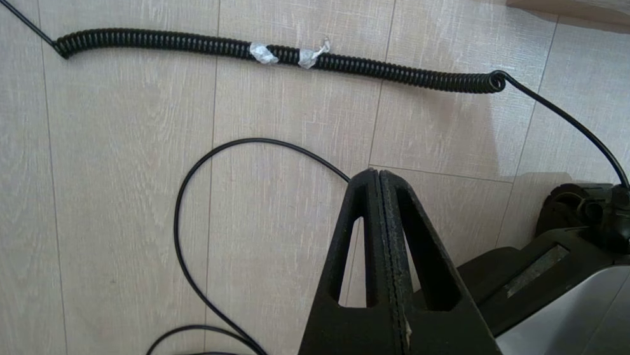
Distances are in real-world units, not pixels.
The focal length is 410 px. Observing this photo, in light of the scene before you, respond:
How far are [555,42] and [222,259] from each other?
21.28 inches

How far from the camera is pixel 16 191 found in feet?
2.022

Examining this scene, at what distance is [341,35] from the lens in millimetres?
518

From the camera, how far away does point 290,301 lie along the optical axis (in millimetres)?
633

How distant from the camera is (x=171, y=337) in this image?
2.191ft

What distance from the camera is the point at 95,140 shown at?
1.920 feet

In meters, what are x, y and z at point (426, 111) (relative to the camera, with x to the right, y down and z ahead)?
(0.146, -0.086, 0.537)

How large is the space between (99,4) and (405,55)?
0.382 metres

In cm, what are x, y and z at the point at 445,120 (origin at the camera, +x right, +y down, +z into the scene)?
(17.2, -7.5, 53.8)

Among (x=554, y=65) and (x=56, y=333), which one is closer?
(x=554, y=65)

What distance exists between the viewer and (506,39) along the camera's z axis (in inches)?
19.79

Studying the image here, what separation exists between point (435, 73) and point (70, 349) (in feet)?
2.335

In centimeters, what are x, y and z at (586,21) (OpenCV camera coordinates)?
(33.3, -19.2, 49.1)

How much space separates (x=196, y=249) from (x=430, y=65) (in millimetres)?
419

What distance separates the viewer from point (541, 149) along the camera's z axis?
0.540 m

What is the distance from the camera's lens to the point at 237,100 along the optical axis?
0.554 m

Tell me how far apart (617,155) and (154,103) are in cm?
62.8

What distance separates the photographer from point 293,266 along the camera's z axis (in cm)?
61.6

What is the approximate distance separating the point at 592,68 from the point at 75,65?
2.176 ft
